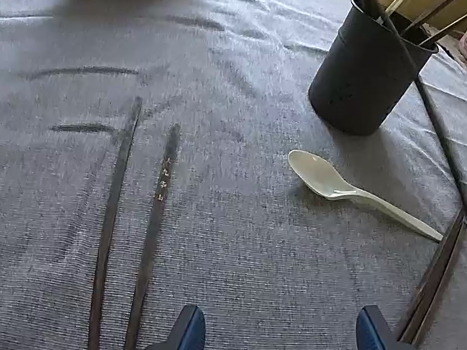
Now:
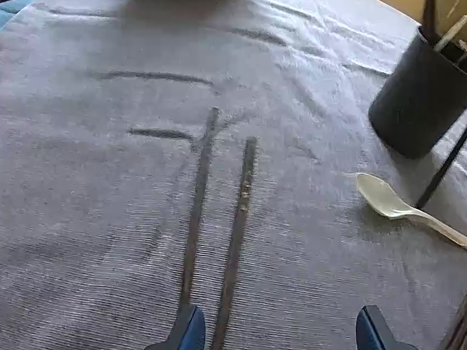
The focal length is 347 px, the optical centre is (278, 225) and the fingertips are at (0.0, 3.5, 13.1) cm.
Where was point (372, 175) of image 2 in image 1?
[310, 156]
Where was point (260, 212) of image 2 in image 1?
[180, 201]
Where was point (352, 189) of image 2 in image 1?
[284, 171]
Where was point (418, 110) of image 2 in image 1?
[360, 85]
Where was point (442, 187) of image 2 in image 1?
[391, 165]
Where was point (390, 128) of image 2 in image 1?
[329, 105]
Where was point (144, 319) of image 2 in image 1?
[58, 319]
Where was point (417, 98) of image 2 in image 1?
[358, 73]
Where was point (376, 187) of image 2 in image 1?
[313, 168]
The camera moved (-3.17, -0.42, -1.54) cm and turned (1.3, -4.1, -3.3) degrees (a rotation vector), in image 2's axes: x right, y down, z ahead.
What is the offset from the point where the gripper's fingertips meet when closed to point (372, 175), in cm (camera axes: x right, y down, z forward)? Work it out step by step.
Match in image 1: (310, 156)
Lens distortion: too large to triangulate
Depth by eye: about 25.2 cm
Right of the camera: about 7.1 cm
Down from the camera: about -3.7 cm
From the fingertips = (right, down, depth) - fingertips = (7.1, -3.7, 25.2) - (0.0, 3.5, 13.1) = (7.1, -7.2, 12.1) cm
Between the fingers? no
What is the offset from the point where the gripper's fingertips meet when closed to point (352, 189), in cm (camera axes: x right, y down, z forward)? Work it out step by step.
Match in image 1: (284, 171)
Lens distortion: small
Corrected for the turn = (284, 171) rotated by (-1.3, 4.1, 3.3) degrees = (312, 180)
Shift in x = 312 - 352 = -40 px
Pixels from centre = 312 - 278 = 34 px
Depth = (focal length * move right - pixels from centre * move ahead) / shift = (347 * (-3.17) - 34 * (-1.54)) / (-40) = (-1099.99 - (-52.36)) / (-40) = -1047.63 / (-40) = 26.2 cm
Right of the camera = (x - centre x) * depth / focal length = (352 - 278) * 26.2 / 347 = 5.6 cm
Down from the camera = (y - centre y) * depth / focal length = (189 - 225) * 26.2 / 347 = -2.7 cm
From the fingertips = (right, down, depth) - fingertips = (5.6, -2.7, 26.2) - (0.0, 3.5, 13.1) = (5.6, -6.2, 13.1) cm
Between the fingers? no
